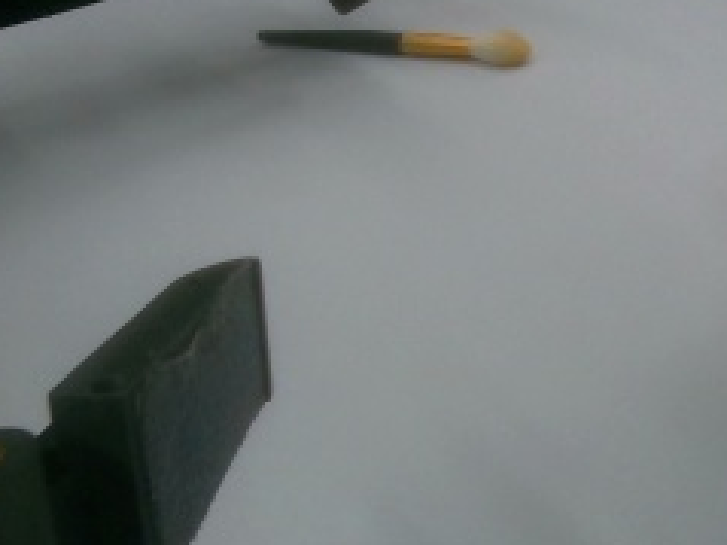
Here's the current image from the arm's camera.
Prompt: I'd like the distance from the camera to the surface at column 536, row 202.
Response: 296 mm

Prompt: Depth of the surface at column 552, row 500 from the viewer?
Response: 196 mm

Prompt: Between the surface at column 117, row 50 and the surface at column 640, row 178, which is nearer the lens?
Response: the surface at column 640, row 178

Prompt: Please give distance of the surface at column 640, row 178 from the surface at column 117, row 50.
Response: 359 mm

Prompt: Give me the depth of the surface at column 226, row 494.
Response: 217 mm

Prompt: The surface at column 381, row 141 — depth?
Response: 348 mm

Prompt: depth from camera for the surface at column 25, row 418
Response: 253 mm

